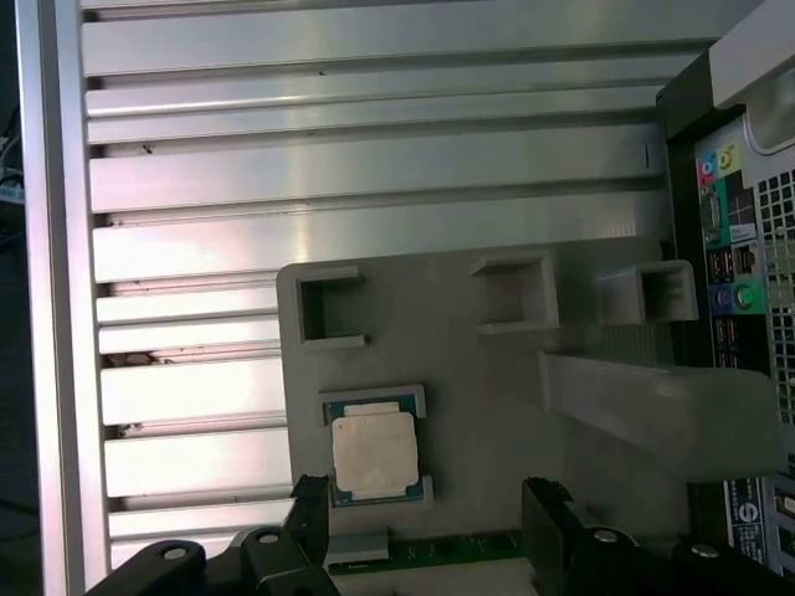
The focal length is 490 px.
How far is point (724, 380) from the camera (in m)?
0.135
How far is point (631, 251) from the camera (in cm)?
27.5
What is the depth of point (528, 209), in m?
0.279
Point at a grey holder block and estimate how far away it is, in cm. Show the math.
Location: (647, 292)
Opposite edges: (599, 297), (693, 289)
Apparent span = sqrt((693 - 599)^2 + (297 - 289)^2) = 94 px
Real span ≈ 4.5 cm
Distance from the camera = focal length * real span / apparent span = 490 * 4.5 / 94 = 23.5 cm
